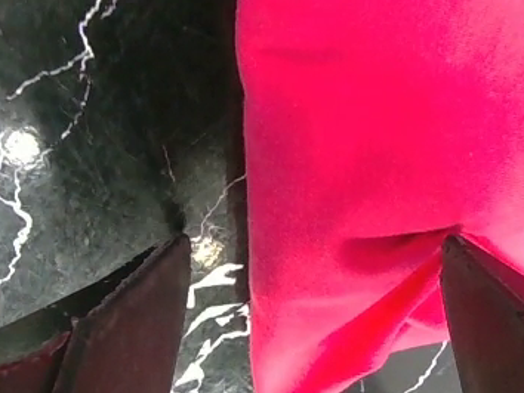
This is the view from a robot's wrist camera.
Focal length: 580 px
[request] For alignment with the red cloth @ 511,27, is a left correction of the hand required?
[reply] No.
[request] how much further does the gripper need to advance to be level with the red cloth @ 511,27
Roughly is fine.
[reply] 3 centimetres.
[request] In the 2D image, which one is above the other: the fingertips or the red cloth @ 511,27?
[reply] The red cloth @ 511,27.
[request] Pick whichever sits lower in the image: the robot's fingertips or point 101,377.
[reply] Point 101,377.
